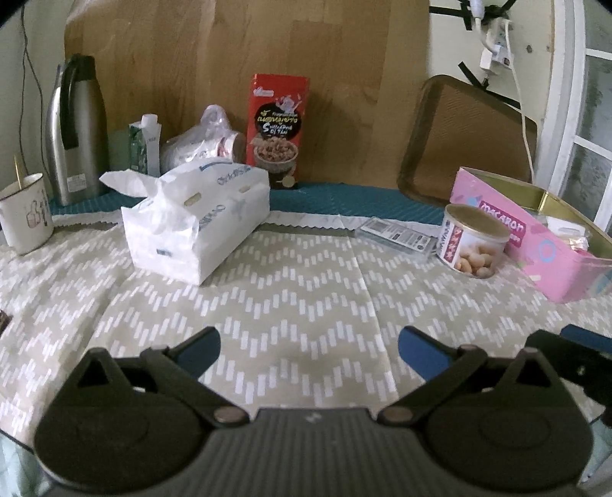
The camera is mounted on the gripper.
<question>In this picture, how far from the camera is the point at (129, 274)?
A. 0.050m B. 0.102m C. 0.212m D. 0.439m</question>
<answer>C</answer>
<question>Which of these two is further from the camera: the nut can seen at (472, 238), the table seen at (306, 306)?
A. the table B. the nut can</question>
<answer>B</answer>
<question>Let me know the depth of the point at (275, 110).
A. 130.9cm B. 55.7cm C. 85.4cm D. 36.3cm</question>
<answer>D</answer>
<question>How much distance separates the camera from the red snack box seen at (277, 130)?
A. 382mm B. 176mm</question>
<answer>A</answer>
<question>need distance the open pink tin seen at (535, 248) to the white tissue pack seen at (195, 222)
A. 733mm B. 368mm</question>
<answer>B</answer>
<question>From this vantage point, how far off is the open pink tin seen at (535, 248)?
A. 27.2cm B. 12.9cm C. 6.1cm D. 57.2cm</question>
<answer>A</answer>
